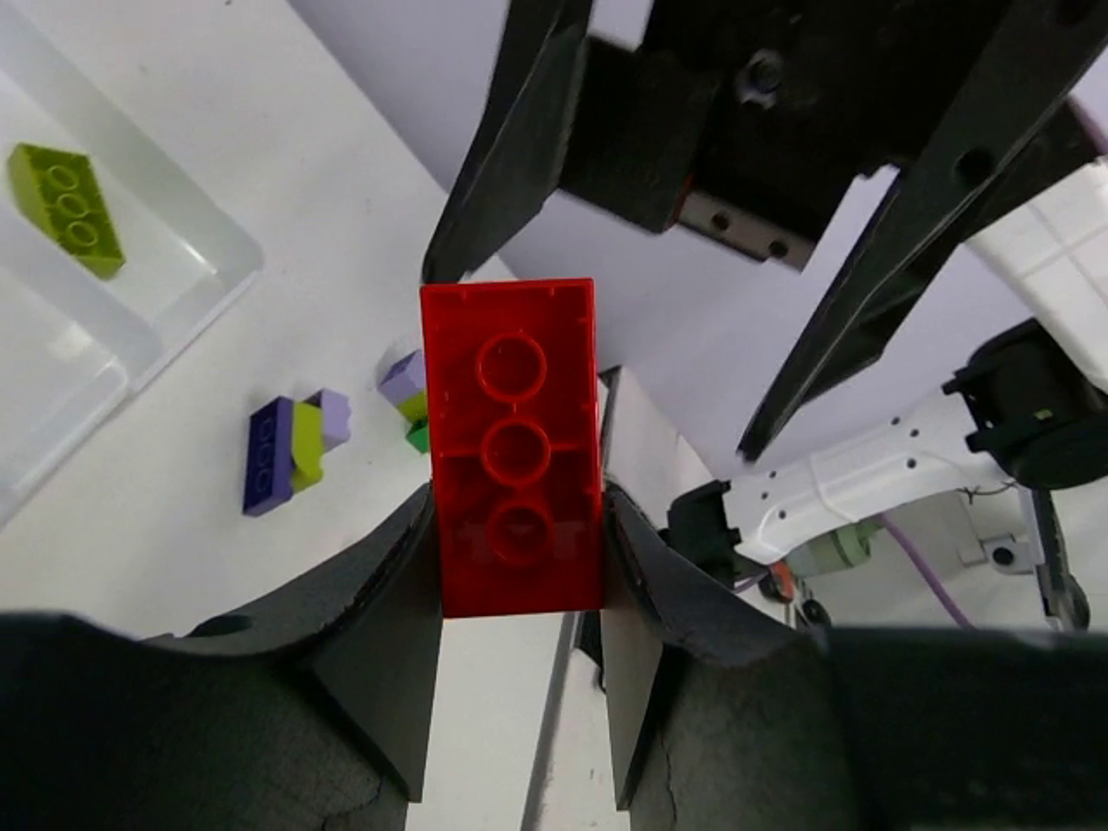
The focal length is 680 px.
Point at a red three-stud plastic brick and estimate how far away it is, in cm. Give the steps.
Pixel: (509, 347)
Opposite edges: (506, 283), (524, 612)
Size in pixels = √((524 − 506)² + (612 − 283)²) = 329 px
True size ≈ 6.2 cm
Distance = focal length × true size / size in pixels = 680 × 6.2 / 329 = 12.8 cm
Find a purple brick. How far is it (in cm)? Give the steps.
Pixel: (333, 402)
Opposite edges: (323, 389), (343, 443)
Size in pixels = √((343 − 323)² + (443 − 389)²) = 58 px
True size ≈ 3.6 cm
Distance = focal length × true size / size in pixels = 680 × 3.6 / 58 = 42.2 cm
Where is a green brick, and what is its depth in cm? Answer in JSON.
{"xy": [56, 186], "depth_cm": 33.8}
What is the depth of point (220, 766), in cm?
4.9
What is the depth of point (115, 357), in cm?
34.8
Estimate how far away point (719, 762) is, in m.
0.06
